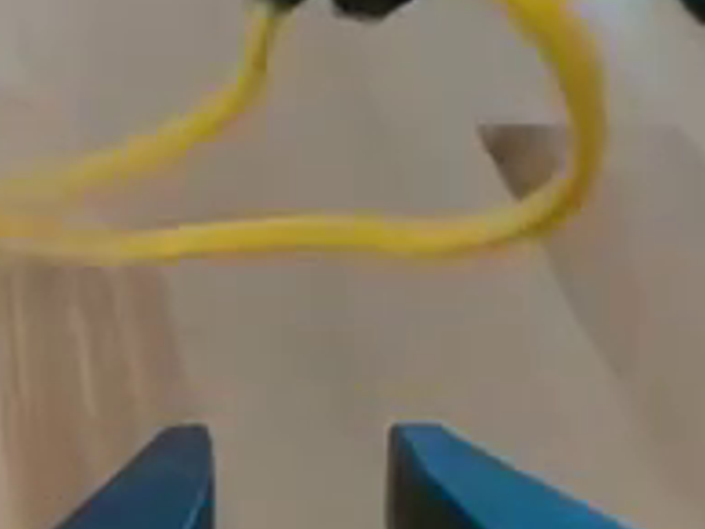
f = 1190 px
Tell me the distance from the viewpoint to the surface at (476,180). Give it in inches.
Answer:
8.2
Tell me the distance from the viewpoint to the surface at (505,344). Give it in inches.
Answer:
7.2
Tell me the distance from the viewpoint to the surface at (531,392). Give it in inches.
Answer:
7.0
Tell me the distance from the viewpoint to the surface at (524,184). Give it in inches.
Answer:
8.4
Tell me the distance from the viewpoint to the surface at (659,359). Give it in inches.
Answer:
7.5
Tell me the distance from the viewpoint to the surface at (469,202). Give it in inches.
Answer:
8.0
